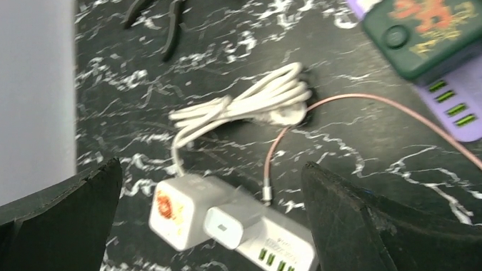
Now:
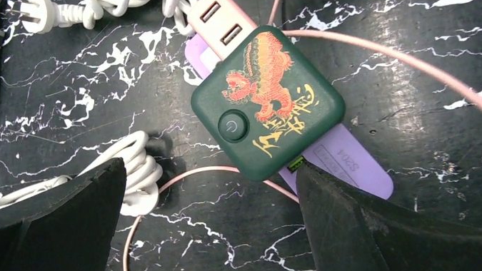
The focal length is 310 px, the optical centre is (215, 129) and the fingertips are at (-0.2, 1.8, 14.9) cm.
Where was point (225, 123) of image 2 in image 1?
[391, 34]
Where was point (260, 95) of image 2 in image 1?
[423, 13]
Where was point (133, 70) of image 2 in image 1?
[291, 17]
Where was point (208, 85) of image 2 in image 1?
[378, 9]
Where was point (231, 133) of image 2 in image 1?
[394, 41]
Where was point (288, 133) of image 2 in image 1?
[444, 39]
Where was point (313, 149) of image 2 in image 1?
[454, 73]
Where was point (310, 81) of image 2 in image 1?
out of view
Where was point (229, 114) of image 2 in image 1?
[395, 27]
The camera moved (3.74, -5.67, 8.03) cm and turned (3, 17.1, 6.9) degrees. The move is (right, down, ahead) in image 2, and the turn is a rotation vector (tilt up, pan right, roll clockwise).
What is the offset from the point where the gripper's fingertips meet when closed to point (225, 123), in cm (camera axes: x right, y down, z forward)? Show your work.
Match in image 1: (391, 34)
Lens distortion: small
Without the rotation = (391, 34) rotated by (-3, -17.1, -6.9) degrees = (272, 48)
Parallax in y = 48 - 123 = -75 px
Pixels from centre = 48 - 129 = -81 px
Depth = (focal length × move down - pixels from centre × move ahead) / parallax = (310 × (-5.67) - (-81) × 8.03) / (-75) = (-1757.7 - (-650.43)) / (-75) = -1107.27 / (-75) = 14.8 cm
Right of the camera = (x - centre x) × depth / focal length = (225 - 215) × 14.8 / 310 = 0.5 cm
Down from the camera = (y - centre y) × depth / focal length = (123 - 129) × 14.8 / 310 = -0.3 cm
From the fingertips = (right, down, depth) - fingertips = (0.5, -0.3, 14.8) - (-0.2, 1.8, 14.9) = (0.7, -2.1, -0.1) cm
Would the fingertips close on that exact spot? no
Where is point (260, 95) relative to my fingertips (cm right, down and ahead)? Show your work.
Match in image 1: (423, 13)
Lens distortion: small
Without the rotation = (423, 13) rotated by (-3, -17.1, -6.9) degrees = (295, 29)
Parallax in y = 29 - 95 = -66 px
Pixels from centre = 29 - 129 = -100 px
Depth = (focal length × move down - pixels from centre × move ahead) / parallax = (310 × (-5.67) - (-100) × 8.03) / (-66) = (-1757.7 - (-803)) / (-66) = -954.7 / (-66) = 14.5 cm
Right of the camera = (x - centre x) × depth / focal length = (260 - 215) × 14.5 / 310 = 2.1 cm
Down from the camera = (y - centre y) × depth / focal length = (95 - 129) × 14.5 / 310 = -1.6 cm
From the fingertips = (right, down, depth) - fingertips = (2.1, -1.6, 14.5) - (-0.2, 1.8, 14.9) = (2.3, -3.4, -0.4) cm
Would the fingertips close on that exact spot? no
